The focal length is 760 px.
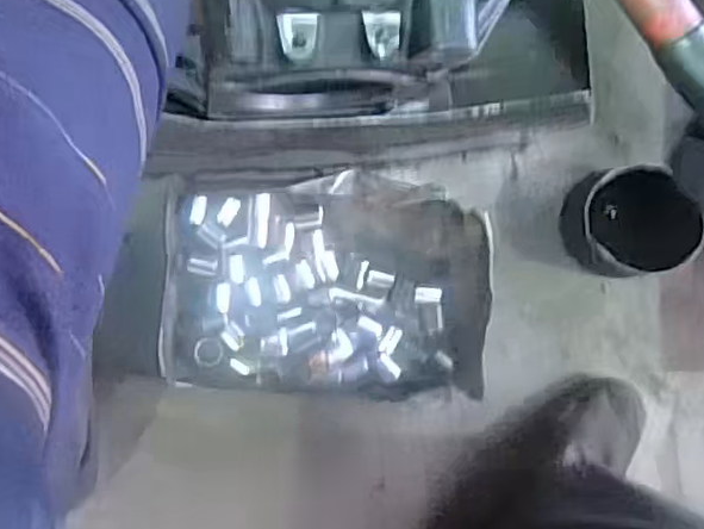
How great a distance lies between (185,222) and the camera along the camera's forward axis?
2.344 ft

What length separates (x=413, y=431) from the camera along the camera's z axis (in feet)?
2.507

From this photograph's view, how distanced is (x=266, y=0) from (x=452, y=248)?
14.32 inches

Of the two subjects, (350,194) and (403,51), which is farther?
(350,194)

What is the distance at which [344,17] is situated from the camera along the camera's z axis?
44.4 cm

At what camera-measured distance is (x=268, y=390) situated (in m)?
0.723

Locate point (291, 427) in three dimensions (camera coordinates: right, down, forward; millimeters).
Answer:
(-58, 155, 732)

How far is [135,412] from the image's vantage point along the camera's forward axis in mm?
725

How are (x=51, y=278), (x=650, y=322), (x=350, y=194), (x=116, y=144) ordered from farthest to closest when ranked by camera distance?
1. (x=650, y=322)
2. (x=350, y=194)
3. (x=116, y=144)
4. (x=51, y=278)

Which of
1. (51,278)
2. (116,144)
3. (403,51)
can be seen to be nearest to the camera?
(51,278)

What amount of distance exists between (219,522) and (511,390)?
31.7cm

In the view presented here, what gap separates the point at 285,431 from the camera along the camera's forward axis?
73.2 cm

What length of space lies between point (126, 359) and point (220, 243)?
0.457 ft

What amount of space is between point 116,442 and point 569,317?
469 mm

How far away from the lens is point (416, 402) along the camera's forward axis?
74.5 cm

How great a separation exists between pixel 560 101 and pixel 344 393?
0.331m

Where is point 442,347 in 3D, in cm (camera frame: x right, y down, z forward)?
(8.7, 8.0, 74.2)

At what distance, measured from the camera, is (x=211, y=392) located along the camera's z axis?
2.373ft

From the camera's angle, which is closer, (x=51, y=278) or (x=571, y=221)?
(x=51, y=278)

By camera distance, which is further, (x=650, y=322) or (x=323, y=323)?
(x=650, y=322)

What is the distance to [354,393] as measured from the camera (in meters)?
0.737

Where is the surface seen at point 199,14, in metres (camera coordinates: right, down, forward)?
(-0.088, -0.143, 0.434)

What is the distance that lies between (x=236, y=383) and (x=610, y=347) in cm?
38.6
